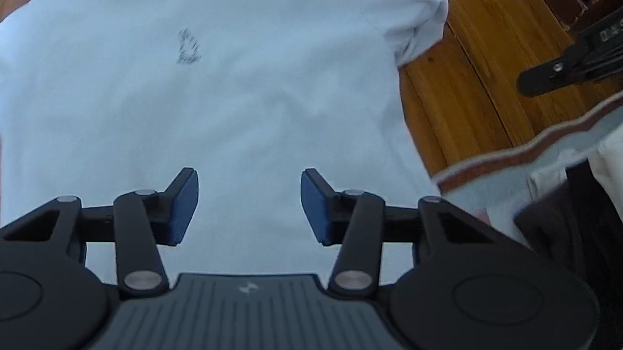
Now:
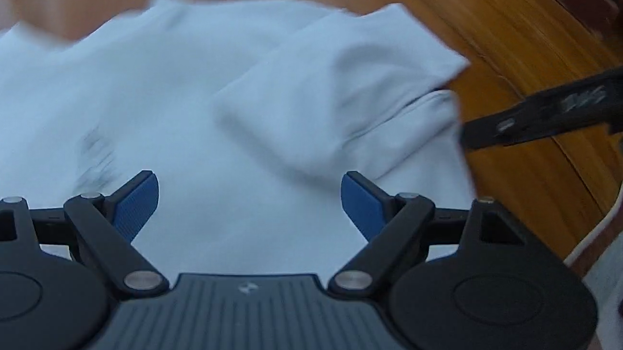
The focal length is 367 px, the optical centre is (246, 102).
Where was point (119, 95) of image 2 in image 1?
[210, 8]
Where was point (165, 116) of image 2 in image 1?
[238, 23]
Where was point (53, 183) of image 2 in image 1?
[174, 52]
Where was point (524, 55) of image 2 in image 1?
[484, 26]
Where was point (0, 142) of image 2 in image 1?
[133, 29]
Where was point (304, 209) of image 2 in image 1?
[310, 79]
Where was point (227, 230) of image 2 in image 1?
[271, 83]
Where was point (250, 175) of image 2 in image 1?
[283, 58]
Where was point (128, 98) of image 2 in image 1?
[216, 11]
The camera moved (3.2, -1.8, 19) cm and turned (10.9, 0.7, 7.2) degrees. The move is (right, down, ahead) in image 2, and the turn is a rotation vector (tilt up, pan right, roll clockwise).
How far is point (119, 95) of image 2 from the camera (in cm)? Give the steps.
In image 1: (210, 8)
Lens distortion: small
Without the rotation = (210, 8) rotated by (-10.9, -0.7, -7.2) degrees = (200, 85)
Disparity in x = 200 − 119 = 81 px
Pixels from centre = 200 − 246 = -46 px
Depth = (focal length × move right − pixels from centre × move ahead) / disparity = (367 × 3.2 − (-46) × 19) / 81 = (1174.4 − (-874)) / 81 = 2048.4 / 81 = 25.3 cm
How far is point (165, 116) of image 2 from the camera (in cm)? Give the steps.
In image 1: (238, 23)
Lens distortion: small
Without the rotation = (238, 23) rotated by (-10.9, -0.7, -7.2) degrees = (228, 96)
Disparity in x = 228 − 165 = 63 px
Pixels from centre = 228 − 246 = -18 px
Depth = (focal length × move right − pixels from centre × move ahead) / disparity = (367 × 3.2 − (-18) × 19) / 63 = (1174.4 − (-342)) / 63 = 1516.4 / 63 = 24.1 cm
